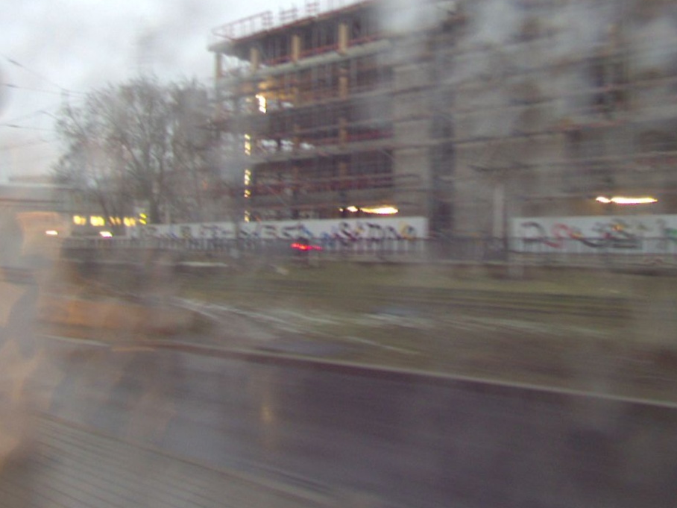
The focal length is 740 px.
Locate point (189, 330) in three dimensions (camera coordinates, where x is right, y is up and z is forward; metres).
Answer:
(-2.52, -1.25, 12.53)

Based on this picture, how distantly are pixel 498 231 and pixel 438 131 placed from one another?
31.6 ft

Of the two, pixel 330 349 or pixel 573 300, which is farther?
pixel 573 300

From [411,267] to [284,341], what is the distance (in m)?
27.4

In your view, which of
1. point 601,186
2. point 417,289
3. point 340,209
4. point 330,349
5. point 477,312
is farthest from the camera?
point 340,209

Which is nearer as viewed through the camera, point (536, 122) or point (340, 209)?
point (536, 122)

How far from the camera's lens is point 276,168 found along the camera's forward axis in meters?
62.0

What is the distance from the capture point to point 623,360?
8.56 meters

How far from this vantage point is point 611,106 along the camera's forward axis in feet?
147

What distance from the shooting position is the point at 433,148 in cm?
5365

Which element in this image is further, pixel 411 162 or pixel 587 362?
pixel 411 162

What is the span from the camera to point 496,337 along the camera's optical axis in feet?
38.9

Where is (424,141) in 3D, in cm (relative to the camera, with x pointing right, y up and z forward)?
(627, 800, 5415)

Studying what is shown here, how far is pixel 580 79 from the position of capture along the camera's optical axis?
47.0 metres

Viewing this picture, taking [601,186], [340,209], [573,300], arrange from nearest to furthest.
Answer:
[573,300] → [601,186] → [340,209]

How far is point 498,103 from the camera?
1967 inches

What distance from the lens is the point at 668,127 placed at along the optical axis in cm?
4192

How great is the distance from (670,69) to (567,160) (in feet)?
25.6

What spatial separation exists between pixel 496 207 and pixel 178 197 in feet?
64.0

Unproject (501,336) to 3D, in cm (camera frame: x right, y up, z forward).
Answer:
(263, -129, 1215)

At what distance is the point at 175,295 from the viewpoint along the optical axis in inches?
492

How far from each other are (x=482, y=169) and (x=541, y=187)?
159 inches

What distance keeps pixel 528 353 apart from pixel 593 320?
520 centimetres
